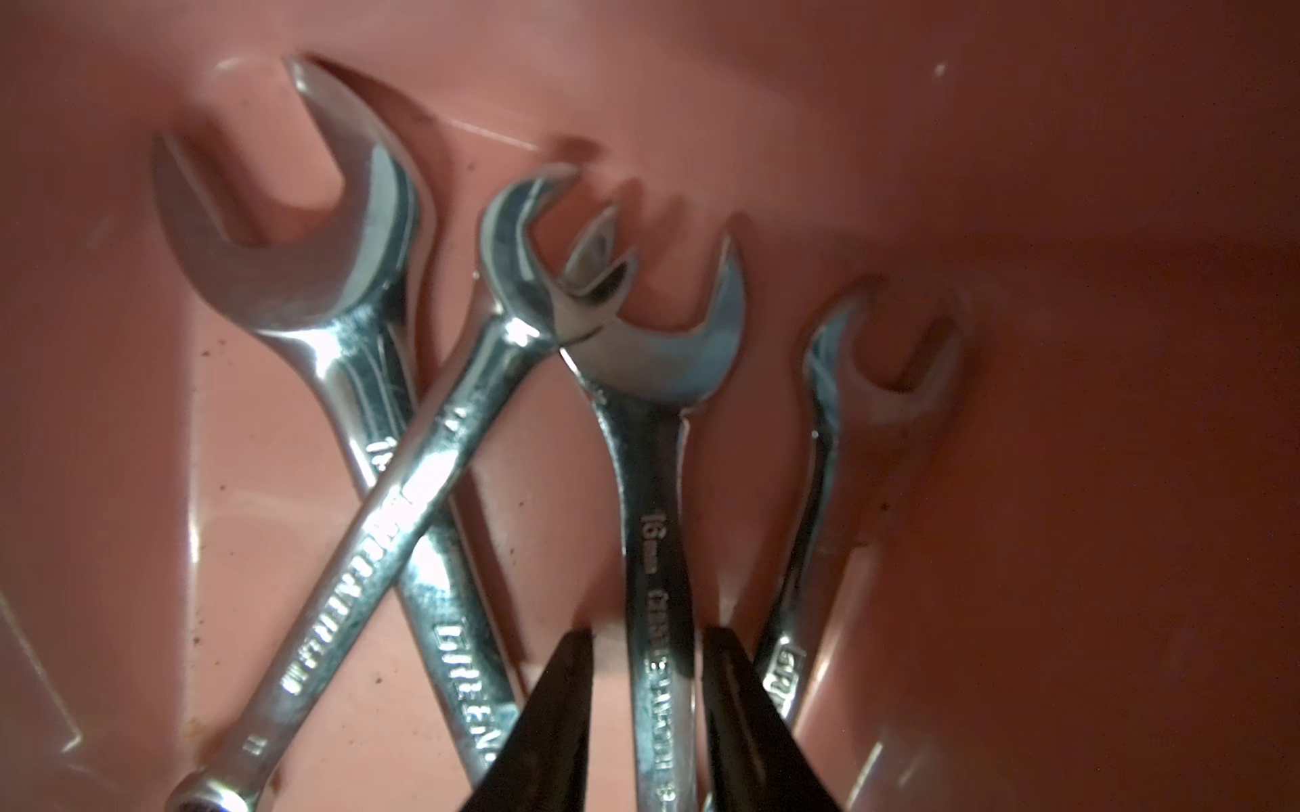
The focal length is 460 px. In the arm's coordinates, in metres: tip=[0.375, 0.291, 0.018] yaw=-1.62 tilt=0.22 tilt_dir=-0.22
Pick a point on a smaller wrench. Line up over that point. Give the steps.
Smaller wrench: pixel (647, 373)
Spot straight below the gripper: (644, 659)
Error right in the picture ≈ 0.000 m
Error up in the picture ≈ 0.057 m
Picture right, in the arm's axes = (cos(yaw), sin(yaw)) = (cos(-1.62), sin(-1.62)) = (-0.049, -0.999)
Picture up, in the arm's axes = (-sin(yaw), cos(yaw)) = (0.999, -0.049)
Move = error right × picture right + error up × picture up = 0.000 × (-0.049, -0.999) + 0.057 × (0.999, -0.049) = (0.057, -0.003) m
New position = tip + move = (0.375, 0.291) + (0.057, -0.003) = (0.432, 0.288) m
Length of the move = √(0.057² + (-0.003)²) = 0.057 m
Lined up already (within 0.02 m)? 0.057 ≥ 0.02, so no
